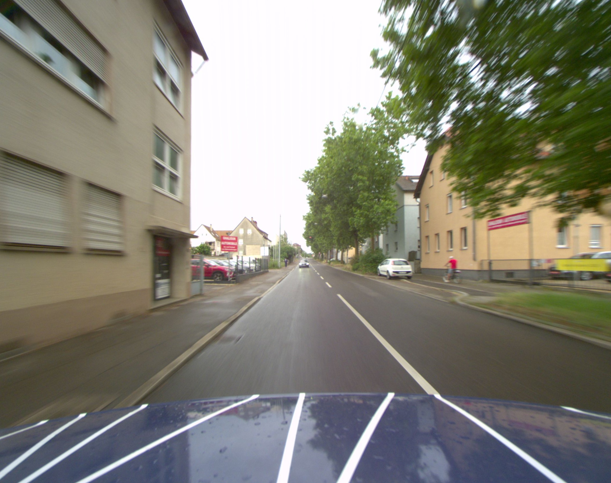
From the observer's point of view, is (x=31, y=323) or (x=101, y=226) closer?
(x=31, y=323)

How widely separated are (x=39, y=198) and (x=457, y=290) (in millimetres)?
15167

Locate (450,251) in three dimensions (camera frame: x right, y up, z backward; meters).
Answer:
(11.56, -0.87, -20.99)

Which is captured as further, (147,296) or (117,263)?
(147,296)

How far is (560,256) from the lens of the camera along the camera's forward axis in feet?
57.7

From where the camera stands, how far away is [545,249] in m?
17.6

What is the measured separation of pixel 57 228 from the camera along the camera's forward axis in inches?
184

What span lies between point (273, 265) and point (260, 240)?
2766 centimetres

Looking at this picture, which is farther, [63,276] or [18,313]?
[63,276]

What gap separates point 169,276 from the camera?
9291 millimetres

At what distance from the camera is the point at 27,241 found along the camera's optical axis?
4119mm

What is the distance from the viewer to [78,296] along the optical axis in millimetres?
4993

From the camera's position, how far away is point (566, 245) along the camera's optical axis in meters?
17.8

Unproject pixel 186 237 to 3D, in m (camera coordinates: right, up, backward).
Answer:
(-4.37, 0.14, -9.69)

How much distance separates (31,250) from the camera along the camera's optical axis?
4168 mm

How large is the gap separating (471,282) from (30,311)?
843 inches

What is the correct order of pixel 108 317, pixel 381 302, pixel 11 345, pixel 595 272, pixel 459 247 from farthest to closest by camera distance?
pixel 459 247 > pixel 595 272 > pixel 381 302 > pixel 108 317 > pixel 11 345

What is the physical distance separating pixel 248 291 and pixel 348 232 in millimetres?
21514

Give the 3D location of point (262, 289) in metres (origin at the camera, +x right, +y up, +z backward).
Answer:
(-2.50, -2.77, -14.96)

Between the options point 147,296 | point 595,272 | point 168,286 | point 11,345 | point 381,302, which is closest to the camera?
point 11,345

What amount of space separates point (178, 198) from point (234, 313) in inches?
182

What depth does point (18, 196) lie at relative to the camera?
4119mm

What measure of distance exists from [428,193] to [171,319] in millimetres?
24694
